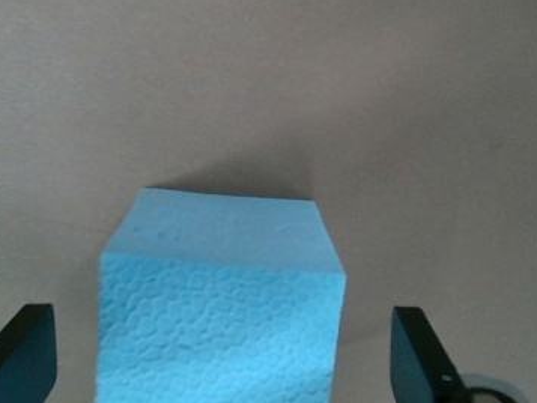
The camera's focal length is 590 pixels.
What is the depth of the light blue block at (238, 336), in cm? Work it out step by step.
Physical span ≈ 5.7 cm
Edges: (99, 330), (335, 341)
Apparent span = sqrt((335 - 99)^2 + (341 - 330)^2) = 236 px
Depth = focal length * physical span / apparent span = 590 * 5.7 / 236 = 14.2 cm
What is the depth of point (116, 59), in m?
0.190
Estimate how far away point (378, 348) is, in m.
0.207
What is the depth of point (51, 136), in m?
0.193
